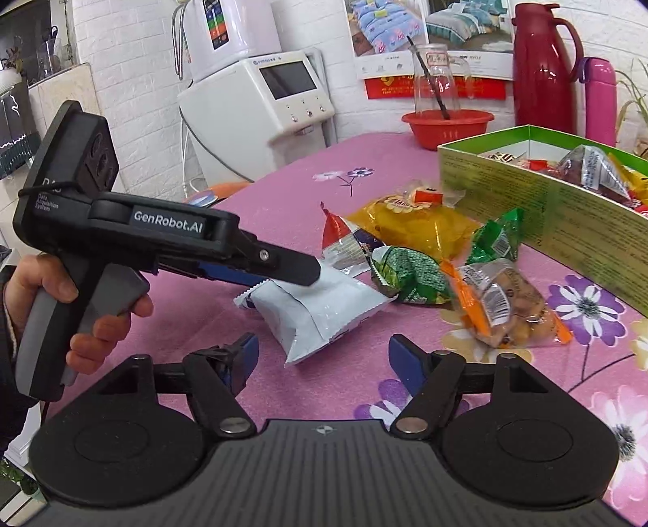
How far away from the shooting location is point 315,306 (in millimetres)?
162

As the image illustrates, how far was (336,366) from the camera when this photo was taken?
0.578 ft

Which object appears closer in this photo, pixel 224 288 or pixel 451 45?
pixel 224 288

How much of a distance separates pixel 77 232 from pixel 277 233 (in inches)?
9.45

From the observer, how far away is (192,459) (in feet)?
0.140

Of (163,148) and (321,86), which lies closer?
(321,86)

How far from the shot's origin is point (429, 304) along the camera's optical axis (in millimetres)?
199

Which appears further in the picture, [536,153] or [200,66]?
[200,66]

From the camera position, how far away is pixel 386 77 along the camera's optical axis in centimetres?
62.7

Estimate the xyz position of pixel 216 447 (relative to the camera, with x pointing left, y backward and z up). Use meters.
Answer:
(0.021, -0.048, -0.036)

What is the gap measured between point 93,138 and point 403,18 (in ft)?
2.218

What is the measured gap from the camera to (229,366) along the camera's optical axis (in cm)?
9.2

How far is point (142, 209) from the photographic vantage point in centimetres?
11.3

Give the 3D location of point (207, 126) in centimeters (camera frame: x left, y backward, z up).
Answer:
(35.4, -78.7, 40.7)

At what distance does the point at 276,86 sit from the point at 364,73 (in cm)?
22.0

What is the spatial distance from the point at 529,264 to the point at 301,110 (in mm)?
647

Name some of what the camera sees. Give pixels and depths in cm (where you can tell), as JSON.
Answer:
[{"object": "green box", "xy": [526, 202], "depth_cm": 20.6}, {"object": "white appliance", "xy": [259, 106], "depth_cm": 62.8}, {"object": "green pea packet", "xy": [409, 276], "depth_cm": 19.2}, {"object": "pink flask", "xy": [599, 101]}, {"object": "red-white packet", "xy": [340, 239], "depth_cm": 23.8}, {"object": "yellow bag", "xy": [412, 226], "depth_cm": 22.5}]

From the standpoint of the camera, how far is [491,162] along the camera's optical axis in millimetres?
223
